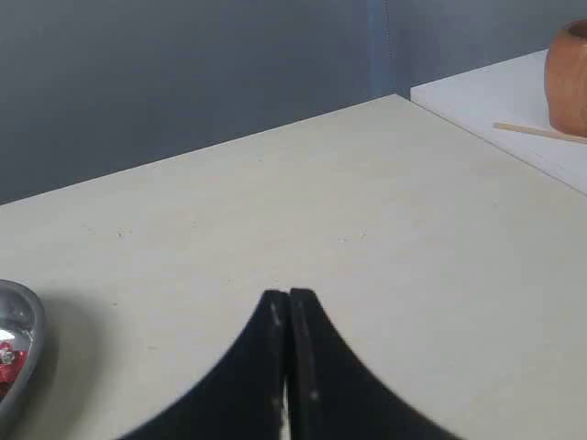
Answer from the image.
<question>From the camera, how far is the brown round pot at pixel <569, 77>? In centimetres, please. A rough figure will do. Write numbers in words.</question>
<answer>forty-nine centimetres</answer>
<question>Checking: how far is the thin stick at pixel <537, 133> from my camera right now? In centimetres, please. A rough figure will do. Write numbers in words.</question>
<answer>fifty-three centimetres</answer>
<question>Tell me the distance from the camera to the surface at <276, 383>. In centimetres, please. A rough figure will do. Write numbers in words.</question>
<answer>seven centimetres</answer>
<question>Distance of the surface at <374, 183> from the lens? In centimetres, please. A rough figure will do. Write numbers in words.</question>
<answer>fifty centimetres</answer>
